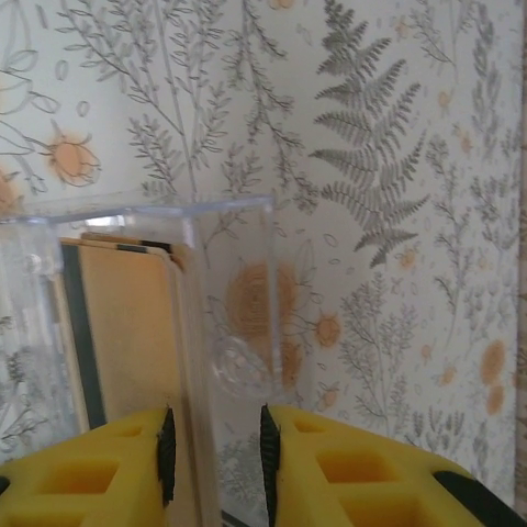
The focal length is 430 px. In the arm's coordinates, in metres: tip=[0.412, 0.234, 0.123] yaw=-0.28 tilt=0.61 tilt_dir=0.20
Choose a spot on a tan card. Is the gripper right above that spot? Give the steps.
Tan card: pixel (129, 329)
Going straight down, the gripper lands at: (200, 411)
Offset right in the picture ≈ -0.010 m
Offset up in the picture ≈ 0.018 m
Picture right, in the arm's axes = (cos(yaw), sin(yaw)) = (cos(-0.28), sin(-0.28)) = (0.961, -0.276)
Picture up, in the arm's axes = (-sin(yaw), cos(yaw)) = (0.276, 0.961)
Move = offset right × picture right + offset up × picture up = -0.010 × (0.961, -0.276) + 0.018 × (0.276, 0.961) = (-0.005, 0.020) m
New position = tip + move = (0.412, 0.234) + (-0.005, 0.020) = (0.407, 0.254) m
Distance to move = √((-0.005)² + 0.020²) = 0.021 m
Lined up (within 0.02 m)? 0.021 ≥ 0.02, so no
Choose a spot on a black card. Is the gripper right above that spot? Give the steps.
Black card: pixel (77, 329)
Going straight down, the gripper lands at: (200, 411)
Offset right in the picture ≈ -0.018 m
Offset up in the picture ≈ 0.013 m
Picture right, in the arm's axes = (cos(yaw), sin(yaw)) = (cos(-0.28), sin(-0.28)) = (0.961, -0.276)
Picture up, in the arm's axes = (-sin(yaw), cos(yaw)) = (0.276, 0.961)
Move = offset right × picture right + offset up × picture up = -0.018 × (0.961, -0.276) + 0.013 × (0.276, 0.961) = (-0.014, 0.017) m
New position = tip + move = (0.412, 0.234) + (-0.014, 0.017) = (0.398, 0.251) m
Distance to move = √((-0.014)² + 0.017²) = 0.022 m
Lined up (within 0.02 m)? 0.022 ≥ 0.02, so no
